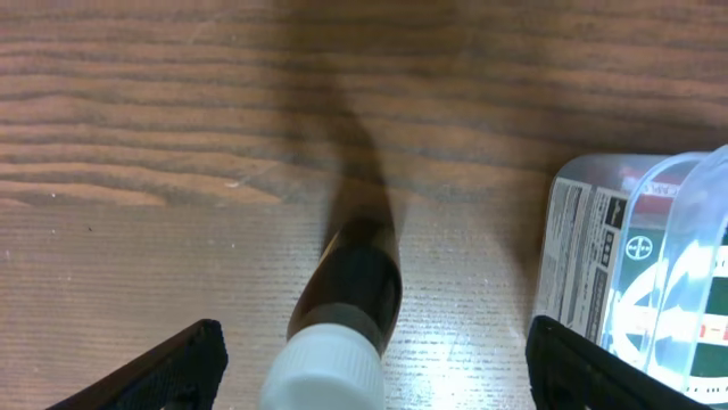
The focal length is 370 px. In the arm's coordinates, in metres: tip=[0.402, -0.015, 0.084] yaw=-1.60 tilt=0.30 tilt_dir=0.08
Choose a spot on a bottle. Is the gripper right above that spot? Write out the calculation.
Bottle: pixel (358, 279)
Spot straight below the gripper: (362, 336)
Gap right in the picture ≈ -0.003 m
Gap up in the picture ≈ 0.006 m
Picture right, in the arm's axes = (cos(yaw), sin(yaw)) = (cos(-1.60), sin(-1.60)) = (-0.029, -1.000)
Picture up, in the arm's axes = (-sin(yaw), cos(yaw)) = (1.000, -0.029)
Move = gap right × picture right + gap up × picture up = -0.003 × (-0.029, -1.000) + 0.006 × (1.000, -0.029) = (0.006, 0.003) m
Goal = tip + move = (0.402, -0.015) + (0.006, 0.003) = (0.408, -0.012) m
Length of the move = √(0.006² + 0.003²) = 0.007 m
Lined up (within 0.02 m)? 0.007 < 0.02, so yes
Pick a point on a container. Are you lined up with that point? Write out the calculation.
Container: pixel (592, 195)
Spot straight below the gripper: (362, 336)
Gap right in the picture ≈ 0.084 m
Gap up in the picture ≈ 0.031 m
Picture right, in the arm's axes = (cos(yaw), sin(yaw)) = (cos(-1.60), sin(-1.60)) = (-0.029, -1.000)
Picture up, in the arm's axes = (-sin(yaw), cos(yaw)) = (1.000, -0.029)
Move = gap right × picture right + gap up × picture up = 0.084 × (-0.029, -1.000) + 0.031 × (1.000, -0.029) = (0.029, -0.085) m
Goal = tip + move = (0.402, -0.015) + (0.029, -0.085) = (0.431, -0.100) m
Length of the move = √(0.029² + (-0.085)²) = 0.090 m
Lined up (within 0.02 m)? 0.090 ≥ 0.02, so no
